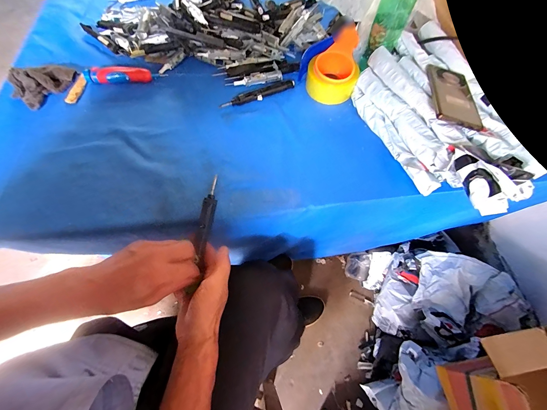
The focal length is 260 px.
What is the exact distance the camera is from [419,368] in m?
0.694

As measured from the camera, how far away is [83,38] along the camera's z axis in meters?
0.615

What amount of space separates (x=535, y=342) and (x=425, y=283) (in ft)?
1.046

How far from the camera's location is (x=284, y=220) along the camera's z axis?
17.40 inches

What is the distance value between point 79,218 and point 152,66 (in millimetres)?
388

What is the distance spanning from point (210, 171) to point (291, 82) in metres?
0.273

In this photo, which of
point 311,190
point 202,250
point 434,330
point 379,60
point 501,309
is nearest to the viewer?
point 202,250

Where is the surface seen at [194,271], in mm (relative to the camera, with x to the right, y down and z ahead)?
(-109, 92, 352)

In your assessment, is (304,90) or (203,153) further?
(304,90)

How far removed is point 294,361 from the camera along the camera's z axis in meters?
0.870

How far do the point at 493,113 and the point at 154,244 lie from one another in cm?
58.9

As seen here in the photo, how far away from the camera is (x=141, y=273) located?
0.986 feet

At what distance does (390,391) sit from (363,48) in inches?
35.91

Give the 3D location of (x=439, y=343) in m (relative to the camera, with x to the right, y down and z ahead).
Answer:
(0.508, 0.424, 0.783)

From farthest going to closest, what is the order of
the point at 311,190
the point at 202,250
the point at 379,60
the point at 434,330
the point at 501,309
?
the point at 434,330 > the point at 501,309 > the point at 379,60 > the point at 311,190 > the point at 202,250

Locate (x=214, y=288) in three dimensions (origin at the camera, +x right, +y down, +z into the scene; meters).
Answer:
(-0.076, 0.106, 0.326)

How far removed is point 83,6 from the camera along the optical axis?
2.197ft

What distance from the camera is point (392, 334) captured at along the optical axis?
2.768ft

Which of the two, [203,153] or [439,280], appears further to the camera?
[439,280]

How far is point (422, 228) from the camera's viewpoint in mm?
691

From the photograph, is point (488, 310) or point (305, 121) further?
point (488, 310)

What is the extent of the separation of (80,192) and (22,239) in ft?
0.331

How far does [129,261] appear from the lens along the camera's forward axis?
1.006ft
